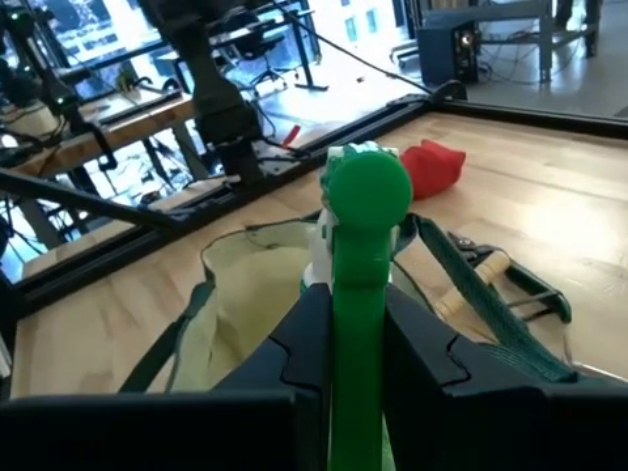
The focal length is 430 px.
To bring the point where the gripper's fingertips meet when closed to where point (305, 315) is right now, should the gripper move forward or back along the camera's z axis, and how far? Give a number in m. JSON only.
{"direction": "back", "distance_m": 0.025}

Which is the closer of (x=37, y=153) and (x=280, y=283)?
(x=280, y=283)

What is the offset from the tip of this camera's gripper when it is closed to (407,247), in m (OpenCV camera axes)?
(0.088, -0.005, 0.342)

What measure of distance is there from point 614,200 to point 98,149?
1439 mm

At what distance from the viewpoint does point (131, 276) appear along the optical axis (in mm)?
559

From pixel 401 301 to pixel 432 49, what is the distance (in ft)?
12.453

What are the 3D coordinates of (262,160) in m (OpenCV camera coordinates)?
(-0.081, -0.119, 0.672)

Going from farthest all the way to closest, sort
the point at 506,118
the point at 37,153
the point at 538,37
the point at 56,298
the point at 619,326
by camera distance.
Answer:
the point at 538,37
the point at 37,153
the point at 506,118
the point at 56,298
the point at 619,326

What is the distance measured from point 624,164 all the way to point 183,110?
1.371 meters

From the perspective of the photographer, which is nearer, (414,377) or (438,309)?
(414,377)

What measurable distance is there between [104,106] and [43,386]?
5.657 feet

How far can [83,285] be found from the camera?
22.34 inches

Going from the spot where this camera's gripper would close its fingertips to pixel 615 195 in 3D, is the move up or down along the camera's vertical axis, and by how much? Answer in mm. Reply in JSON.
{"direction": "up", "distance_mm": 59}

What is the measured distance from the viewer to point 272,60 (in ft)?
15.740

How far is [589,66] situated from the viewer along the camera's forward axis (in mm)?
3150

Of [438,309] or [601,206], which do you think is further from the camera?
[601,206]

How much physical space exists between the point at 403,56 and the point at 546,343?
4502mm

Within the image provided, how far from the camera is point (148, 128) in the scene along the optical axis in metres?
1.485

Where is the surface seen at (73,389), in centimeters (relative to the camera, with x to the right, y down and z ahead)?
(-22.9, 14.7, 40.5)

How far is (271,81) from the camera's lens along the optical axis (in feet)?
15.742

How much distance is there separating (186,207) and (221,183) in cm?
7.1

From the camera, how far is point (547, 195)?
1.526 ft

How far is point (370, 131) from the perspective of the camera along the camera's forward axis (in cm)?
72.8

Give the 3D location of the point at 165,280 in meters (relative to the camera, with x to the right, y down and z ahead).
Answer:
(-0.184, 0.056, 0.530)

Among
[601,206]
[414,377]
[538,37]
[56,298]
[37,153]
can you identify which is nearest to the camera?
[414,377]

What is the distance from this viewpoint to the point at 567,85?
295.5 cm

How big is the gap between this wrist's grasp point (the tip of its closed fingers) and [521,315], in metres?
0.277
